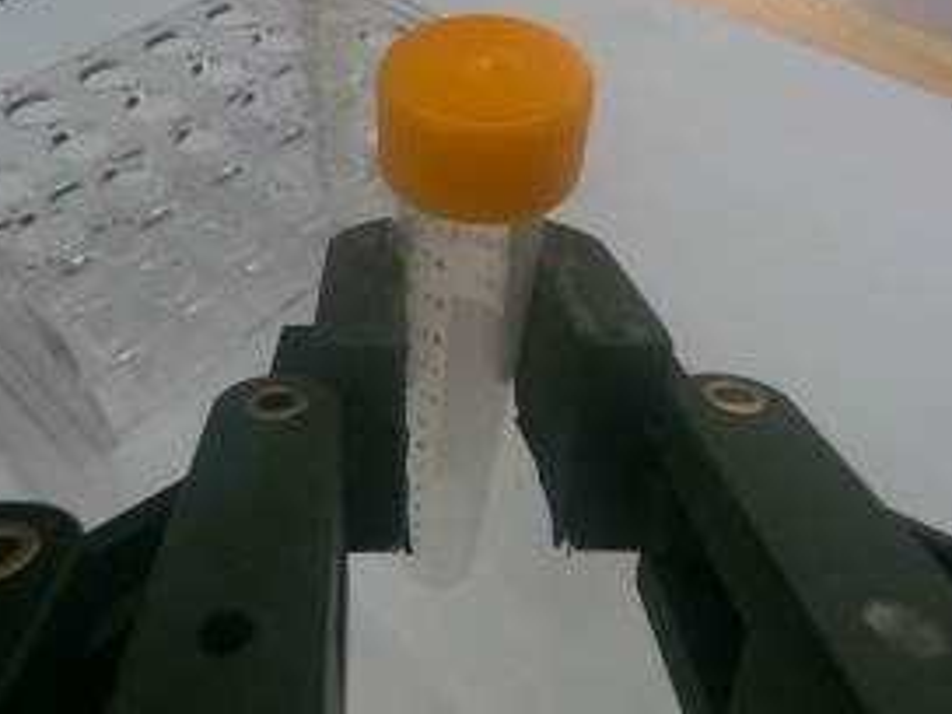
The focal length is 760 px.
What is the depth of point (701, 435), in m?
0.068
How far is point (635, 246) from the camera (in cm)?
27.9
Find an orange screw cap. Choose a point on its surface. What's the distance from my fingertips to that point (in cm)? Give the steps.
Where the fingertips would meet: pixel (465, 338), depth ≈ 11.2 cm
Orange screw cap: pixel (484, 82), depth ≈ 6.1 cm
Ahead = object depth − fingertip depth = 6.1 − 11.2 = -5.1 cm
Right of the fingertips ≈ -0.2 cm
Down from the fingertips ≈ -2.3 cm
Distance = √(ahead² + right² + down²) = √((-5.1)² + (-0.2)² + (-2.3)²) = 5.6 cm
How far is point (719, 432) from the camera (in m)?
0.068
